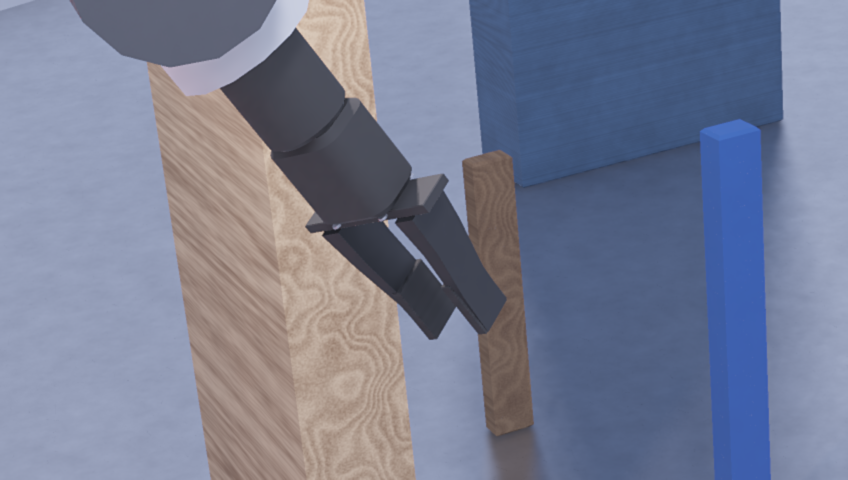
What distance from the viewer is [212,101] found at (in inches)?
77.05

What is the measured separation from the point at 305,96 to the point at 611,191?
2684mm

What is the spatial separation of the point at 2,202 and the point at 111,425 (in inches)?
40.86

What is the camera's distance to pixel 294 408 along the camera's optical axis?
1956mm

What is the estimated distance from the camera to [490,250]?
8.873 ft

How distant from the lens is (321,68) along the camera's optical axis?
98.0 centimetres

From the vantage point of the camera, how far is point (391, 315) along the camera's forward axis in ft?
6.428

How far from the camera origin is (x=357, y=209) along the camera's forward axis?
1.001 m

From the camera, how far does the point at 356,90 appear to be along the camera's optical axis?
6.121 feet

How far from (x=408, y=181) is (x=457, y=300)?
6.8cm

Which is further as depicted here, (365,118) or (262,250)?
(262,250)

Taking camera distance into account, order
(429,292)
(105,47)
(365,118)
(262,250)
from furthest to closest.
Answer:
(105,47) → (262,250) → (429,292) → (365,118)

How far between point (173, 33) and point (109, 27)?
0.096ft

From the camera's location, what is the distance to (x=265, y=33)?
93.8 cm

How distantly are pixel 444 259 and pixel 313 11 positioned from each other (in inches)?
33.21

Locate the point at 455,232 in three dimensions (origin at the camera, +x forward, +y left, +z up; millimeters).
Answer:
(1021, -16, 4)

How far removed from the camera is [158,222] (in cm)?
369.2

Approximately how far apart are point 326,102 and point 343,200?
0.175 ft

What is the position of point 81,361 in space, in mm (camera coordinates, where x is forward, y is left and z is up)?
(3168, 541, -192)

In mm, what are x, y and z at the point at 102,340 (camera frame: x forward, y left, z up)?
(3234, 519, -162)

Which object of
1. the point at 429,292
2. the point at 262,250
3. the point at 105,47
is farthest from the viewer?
the point at 105,47

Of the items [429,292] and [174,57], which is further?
[429,292]

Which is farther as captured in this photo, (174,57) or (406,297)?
(406,297)
